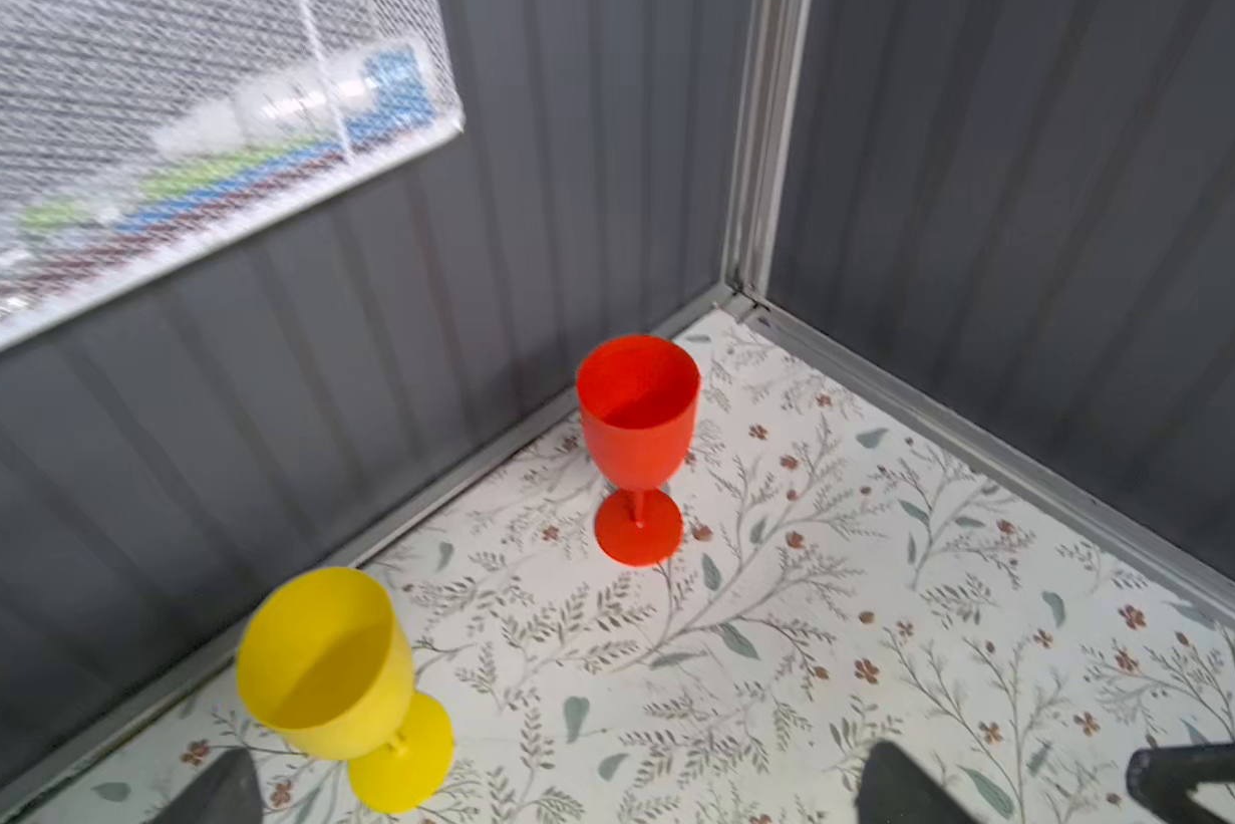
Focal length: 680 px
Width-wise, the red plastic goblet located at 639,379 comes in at 66 mm.
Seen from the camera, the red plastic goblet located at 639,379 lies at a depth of 496 mm.
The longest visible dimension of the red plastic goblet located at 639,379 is 185 mm.
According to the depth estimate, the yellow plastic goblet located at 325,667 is 396 mm from the camera.
